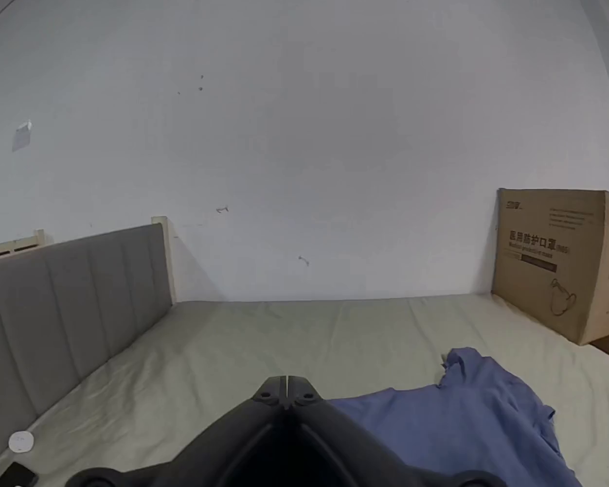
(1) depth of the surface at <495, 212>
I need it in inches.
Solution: 43.7
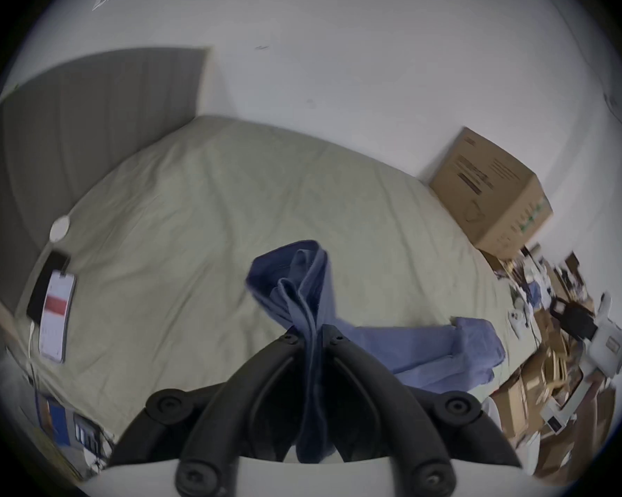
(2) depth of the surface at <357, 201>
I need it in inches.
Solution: 23.5
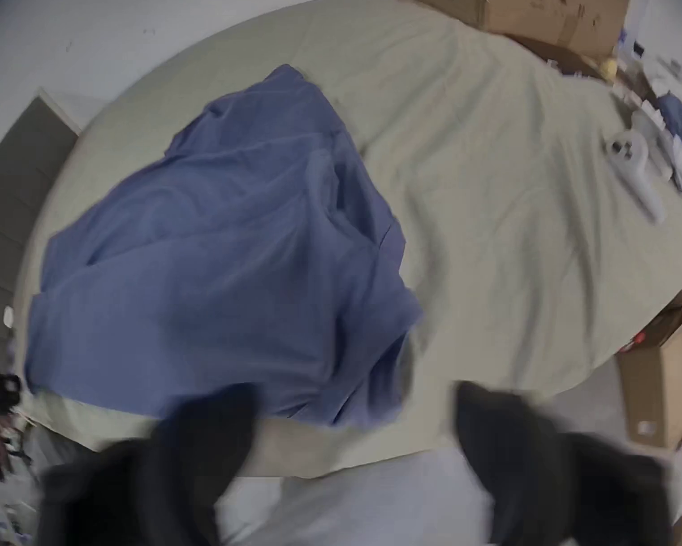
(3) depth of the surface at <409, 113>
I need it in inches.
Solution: 9.3
